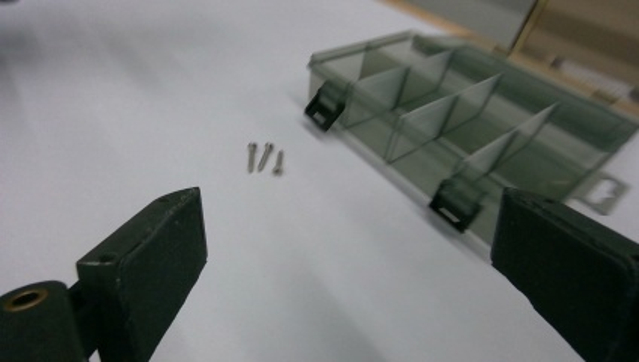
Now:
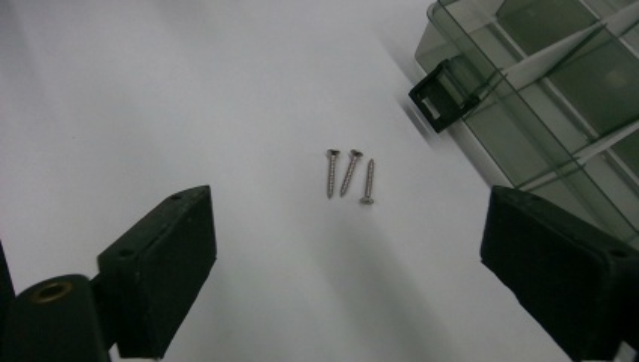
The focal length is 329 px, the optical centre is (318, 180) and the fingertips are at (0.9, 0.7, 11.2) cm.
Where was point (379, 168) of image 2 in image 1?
[287, 156]
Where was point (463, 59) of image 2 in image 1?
[329, 83]
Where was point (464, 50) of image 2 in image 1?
[329, 78]
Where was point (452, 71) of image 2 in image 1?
[326, 93]
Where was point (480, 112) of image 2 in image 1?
[359, 124]
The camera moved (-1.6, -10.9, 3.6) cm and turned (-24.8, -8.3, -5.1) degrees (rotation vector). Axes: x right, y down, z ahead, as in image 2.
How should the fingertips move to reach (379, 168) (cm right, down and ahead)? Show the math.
In image 1: (287, 156)
Lens distortion: small
Without the rotation = (287, 156) rotated by (24.8, 8.3, 5.1) degrees = (344, -3)
Disparity in y = -3 - 168 = -171 px
Pixels from centre = -3 - 180 = -183 px
Depth = (focal length * move down - pixels from centre * move ahead) / disparity = (329 * (-10.9) - (-183) * 3.6) / (-171) = (-3586.1 - (-658.8)) / (-171) = -2927.3 / (-171) = 17.1 cm
Right of the camera = (x - centre x) * depth / focal length = (379 - 318) * 17.1 / 329 = 3.2 cm
Down from the camera = (y - centre y) * depth / focal length = (168 - 180) * 17.1 / 329 = -0.6 cm
From the fingertips = (right, down, depth) - fingertips = (3.2, -0.6, 17.1) - (0.9, 0.7, 11.2) = (2.3, -1.3, 5.9) cm
Is that point where the fingertips would close? no
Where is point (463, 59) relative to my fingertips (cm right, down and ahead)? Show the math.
In image 1: (329, 83)
Lens distortion: small
Without the rotation = (329, 83) rotated by (24.8, 8.3, 5.1) degrees = (407, -108)
Disparity in y = -108 - 59 = -167 px
Pixels from centre = -108 - 180 = -288 px
Depth = (focal length * move down - pixels from centre * move ahead) / disparity = (329 * (-10.9) - (-288) * 3.6) / (-167) = (-3586.1 - (-1036.8)) / (-167) = -2549.3 / (-167) = 15.3 cm
Right of the camera = (x - centre x) * depth / focal length = (463 - 318) * 15.3 / 329 = 6.7 cm
Down from the camera = (y - centre y) * depth / focal length = (59 - 180) * 15.3 / 329 = -5.6 cm
From the fingertips = (right, down, depth) - fingertips = (6.7, -5.6, 15.3) - (0.9, 0.7, 11.2) = (5.8, -6.3, 4.1) cm
Is that point where the fingertips would close? no
